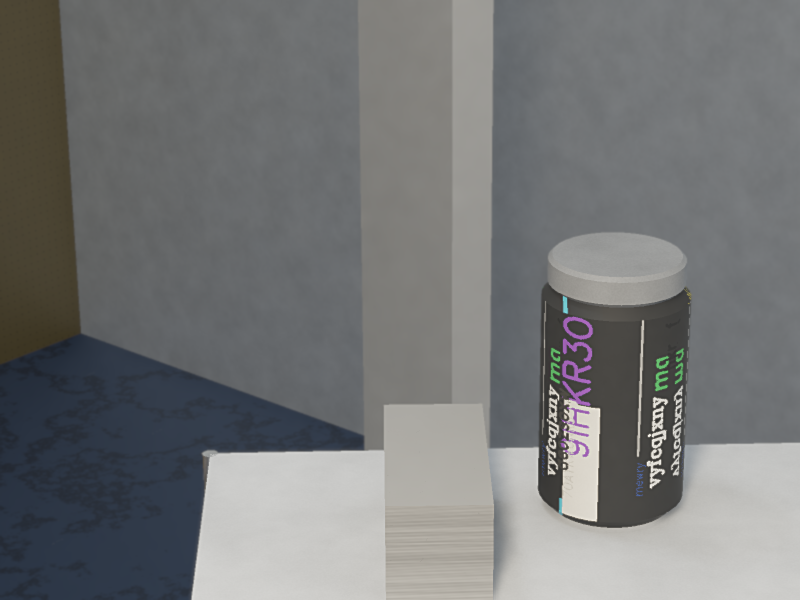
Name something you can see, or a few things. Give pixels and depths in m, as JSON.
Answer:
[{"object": "block", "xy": [437, 503], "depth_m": 0.948}]

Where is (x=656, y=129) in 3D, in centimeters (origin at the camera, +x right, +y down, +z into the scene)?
(44.8, -29.8, 375.6)

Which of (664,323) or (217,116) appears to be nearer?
(664,323)

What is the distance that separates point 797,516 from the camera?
41.07 inches

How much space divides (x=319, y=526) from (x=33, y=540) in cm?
309.6

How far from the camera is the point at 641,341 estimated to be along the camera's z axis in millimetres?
993

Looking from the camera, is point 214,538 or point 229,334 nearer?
point 214,538

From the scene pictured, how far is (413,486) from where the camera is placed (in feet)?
3.16

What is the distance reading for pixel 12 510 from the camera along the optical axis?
4161mm

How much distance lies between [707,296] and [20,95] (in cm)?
170.3

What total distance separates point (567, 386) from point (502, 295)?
10.160 feet

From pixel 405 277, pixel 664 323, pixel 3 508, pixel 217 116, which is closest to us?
pixel 664 323

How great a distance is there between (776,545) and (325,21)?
10.742 feet

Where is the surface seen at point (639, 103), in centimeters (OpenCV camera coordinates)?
(41.9, -34.4, 376.4)

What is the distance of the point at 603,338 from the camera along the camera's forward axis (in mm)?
992

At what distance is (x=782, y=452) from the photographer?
1.11 metres

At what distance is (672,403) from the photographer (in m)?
1.01

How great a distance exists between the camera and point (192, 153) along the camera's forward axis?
457.2 cm
